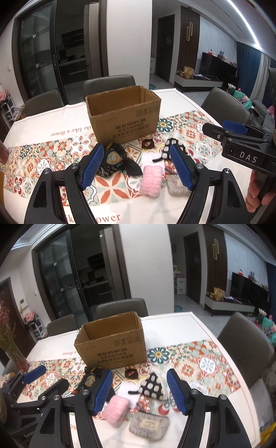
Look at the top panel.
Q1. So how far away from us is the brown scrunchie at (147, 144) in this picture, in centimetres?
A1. about 38.0 cm

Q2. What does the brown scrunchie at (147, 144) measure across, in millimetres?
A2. about 47 mm

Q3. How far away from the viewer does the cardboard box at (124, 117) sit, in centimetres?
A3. about 30.7 cm

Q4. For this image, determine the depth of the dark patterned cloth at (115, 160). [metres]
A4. about 0.271 m

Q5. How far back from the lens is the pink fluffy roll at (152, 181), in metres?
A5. about 0.237 m

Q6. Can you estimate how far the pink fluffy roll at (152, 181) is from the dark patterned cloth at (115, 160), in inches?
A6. about 4.5 in

